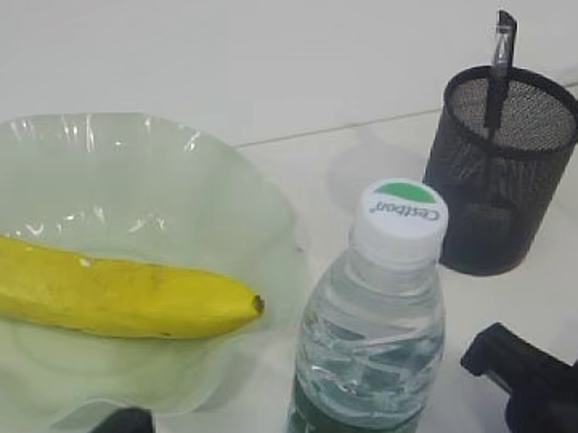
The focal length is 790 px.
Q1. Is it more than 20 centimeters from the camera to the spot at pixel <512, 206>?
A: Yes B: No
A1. A

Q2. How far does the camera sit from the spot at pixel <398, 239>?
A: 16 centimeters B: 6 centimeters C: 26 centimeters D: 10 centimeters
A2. C

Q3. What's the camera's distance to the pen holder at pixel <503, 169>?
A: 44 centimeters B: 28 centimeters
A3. A

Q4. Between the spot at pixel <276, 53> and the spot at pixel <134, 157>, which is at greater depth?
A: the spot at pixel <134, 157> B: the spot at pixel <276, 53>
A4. B

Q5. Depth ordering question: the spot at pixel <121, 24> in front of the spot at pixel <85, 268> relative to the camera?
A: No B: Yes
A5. A

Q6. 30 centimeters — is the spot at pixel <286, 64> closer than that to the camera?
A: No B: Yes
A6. A

